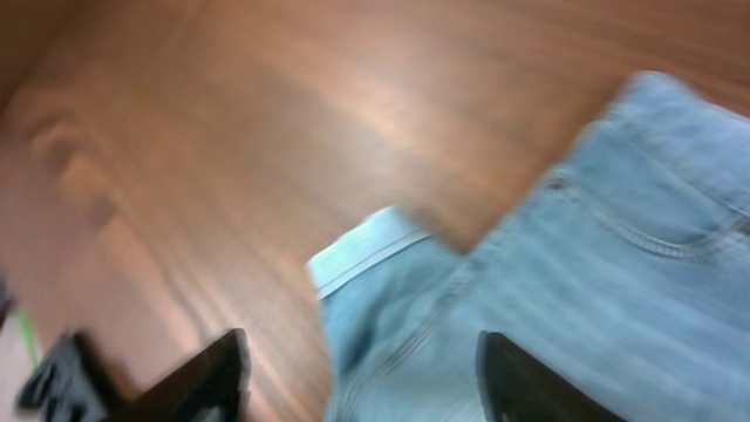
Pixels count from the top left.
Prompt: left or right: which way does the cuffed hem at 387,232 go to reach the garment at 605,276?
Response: Right

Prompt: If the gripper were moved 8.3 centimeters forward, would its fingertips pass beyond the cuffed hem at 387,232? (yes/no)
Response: No

